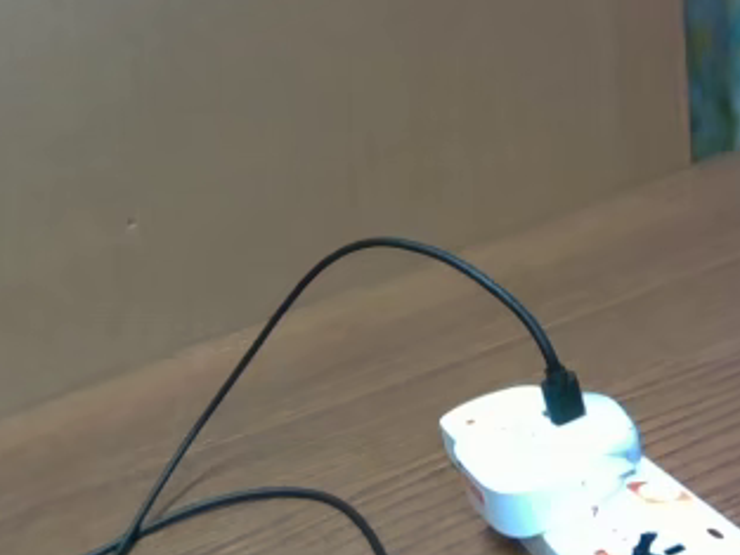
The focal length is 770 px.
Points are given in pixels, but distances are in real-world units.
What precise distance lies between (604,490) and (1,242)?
0.458 metres

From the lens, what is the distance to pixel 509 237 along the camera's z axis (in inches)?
26.40

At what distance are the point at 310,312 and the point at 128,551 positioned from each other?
27.4 cm

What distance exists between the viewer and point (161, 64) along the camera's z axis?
1.840ft

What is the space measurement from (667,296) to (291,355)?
0.827ft

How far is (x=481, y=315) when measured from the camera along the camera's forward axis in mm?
557

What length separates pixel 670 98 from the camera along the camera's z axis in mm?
697

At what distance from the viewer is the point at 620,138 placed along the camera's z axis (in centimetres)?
69.4

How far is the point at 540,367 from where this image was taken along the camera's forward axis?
48.0cm

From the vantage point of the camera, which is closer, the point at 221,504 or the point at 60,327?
the point at 221,504

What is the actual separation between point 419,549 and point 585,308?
0.759ft

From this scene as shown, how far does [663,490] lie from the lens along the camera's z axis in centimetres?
32.6

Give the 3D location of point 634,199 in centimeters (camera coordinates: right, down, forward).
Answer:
(21.3, -6.3, 68.0)

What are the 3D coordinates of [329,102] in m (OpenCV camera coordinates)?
(-0.034, -0.135, 0.608)

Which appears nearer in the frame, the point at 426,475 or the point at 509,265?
the point at 426,475

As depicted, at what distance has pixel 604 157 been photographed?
0.694m

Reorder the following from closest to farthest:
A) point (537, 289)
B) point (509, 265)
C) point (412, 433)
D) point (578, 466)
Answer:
point (578, 466) → point (412, 433) → point (537, 289) → point (509, 265)

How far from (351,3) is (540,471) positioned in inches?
15.94

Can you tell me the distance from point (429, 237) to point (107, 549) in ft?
1.229

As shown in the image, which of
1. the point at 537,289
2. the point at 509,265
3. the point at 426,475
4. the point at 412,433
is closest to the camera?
the point at 426,475

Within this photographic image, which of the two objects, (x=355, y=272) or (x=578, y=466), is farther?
(x=355, y=272)

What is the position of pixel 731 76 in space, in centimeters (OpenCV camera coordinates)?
(29.8, -16.7, 71.3)

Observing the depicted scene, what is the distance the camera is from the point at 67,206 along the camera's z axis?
0.566 m
